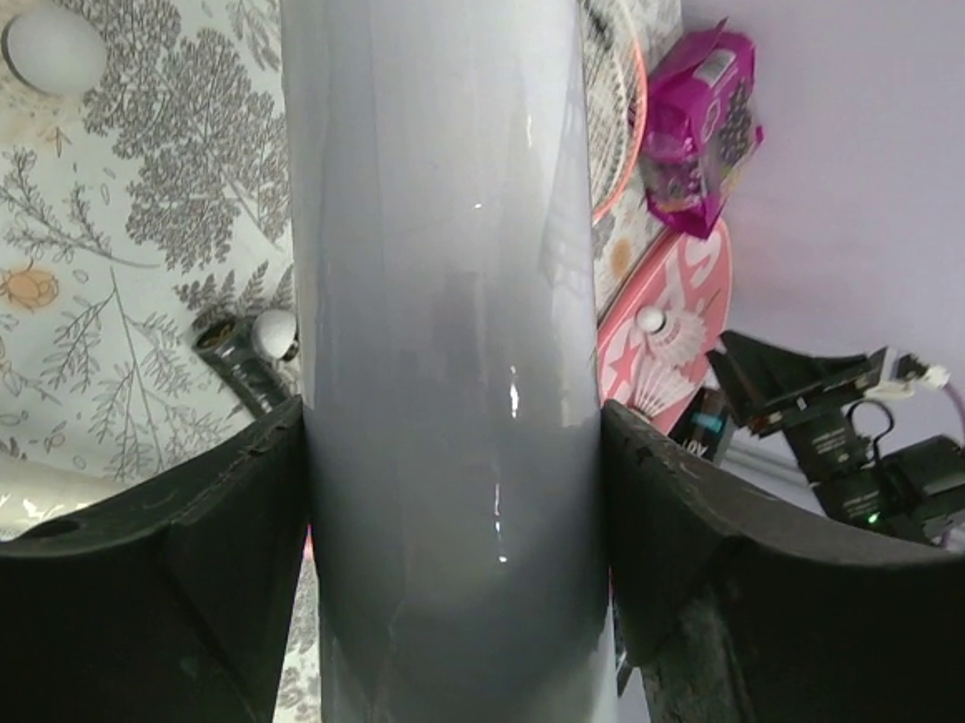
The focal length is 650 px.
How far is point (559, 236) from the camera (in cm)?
11.6
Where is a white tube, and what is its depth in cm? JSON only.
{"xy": [436, 117], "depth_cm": 10.8}
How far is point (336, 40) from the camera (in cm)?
11.1
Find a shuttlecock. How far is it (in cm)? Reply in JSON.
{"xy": [677, 333], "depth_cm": 67.1}
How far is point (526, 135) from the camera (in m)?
0.112
